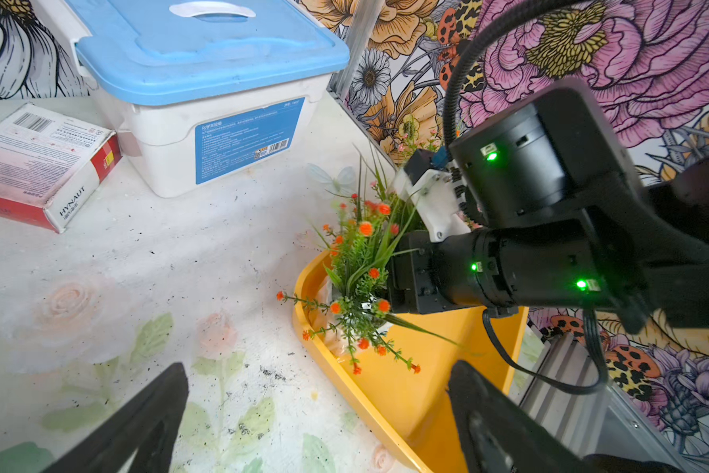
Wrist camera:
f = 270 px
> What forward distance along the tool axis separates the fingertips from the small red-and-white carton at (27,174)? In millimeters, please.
approximately 219 millimeters
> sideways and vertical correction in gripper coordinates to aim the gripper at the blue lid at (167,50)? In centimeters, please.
15.0 centimeters to the left and 11.4 centimeters up
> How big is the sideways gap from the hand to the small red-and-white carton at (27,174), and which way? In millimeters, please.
318 millimeters to the left
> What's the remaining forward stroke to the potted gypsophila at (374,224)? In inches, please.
approximately 5.3 inches
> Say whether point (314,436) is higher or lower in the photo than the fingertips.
lower
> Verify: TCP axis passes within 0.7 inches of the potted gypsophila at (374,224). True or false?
false
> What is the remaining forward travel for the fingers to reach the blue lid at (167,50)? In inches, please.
approximately 9.5 inches
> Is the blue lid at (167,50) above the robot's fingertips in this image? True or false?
true
